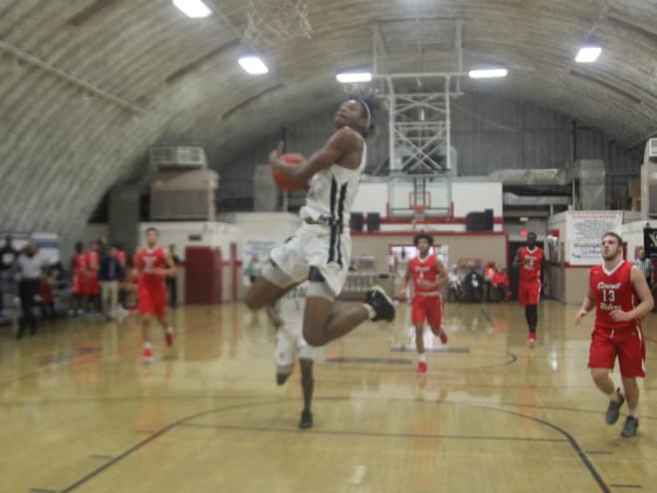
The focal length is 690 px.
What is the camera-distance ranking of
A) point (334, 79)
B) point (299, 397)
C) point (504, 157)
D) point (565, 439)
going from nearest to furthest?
point (565, 439)
point (299, 397)
point (504, 157)
point (334, 79)

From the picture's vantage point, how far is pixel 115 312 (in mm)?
13898

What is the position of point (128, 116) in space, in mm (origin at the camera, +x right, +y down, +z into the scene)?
(-4451, -2908, 15406)

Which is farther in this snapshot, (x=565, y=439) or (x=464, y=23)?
(x=464, y=23)

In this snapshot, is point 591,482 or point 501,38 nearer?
point 591,482

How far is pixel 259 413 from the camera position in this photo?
208 inches

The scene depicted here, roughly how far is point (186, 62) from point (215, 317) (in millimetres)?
5405

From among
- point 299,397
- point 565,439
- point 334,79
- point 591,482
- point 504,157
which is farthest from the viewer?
point 334,79

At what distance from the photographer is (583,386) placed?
642 centimetres

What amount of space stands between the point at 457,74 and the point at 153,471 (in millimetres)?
12679

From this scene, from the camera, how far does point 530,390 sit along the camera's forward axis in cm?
622

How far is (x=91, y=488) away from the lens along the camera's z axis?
356cm

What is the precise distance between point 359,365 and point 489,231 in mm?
10934

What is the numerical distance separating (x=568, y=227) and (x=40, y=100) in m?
9.51

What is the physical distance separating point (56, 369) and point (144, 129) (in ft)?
32.8

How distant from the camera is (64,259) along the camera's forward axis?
1659 centimetres

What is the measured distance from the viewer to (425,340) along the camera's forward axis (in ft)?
33.7

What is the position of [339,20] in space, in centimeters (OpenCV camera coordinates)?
(24, -480, 1466)

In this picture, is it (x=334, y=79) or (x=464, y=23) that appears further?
(x=334, y=79)

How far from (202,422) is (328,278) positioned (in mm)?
1507

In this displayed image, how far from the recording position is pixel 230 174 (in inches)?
884

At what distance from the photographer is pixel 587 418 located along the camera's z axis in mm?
5133

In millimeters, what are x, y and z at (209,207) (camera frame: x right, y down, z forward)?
(-3264, -1065, 18953)
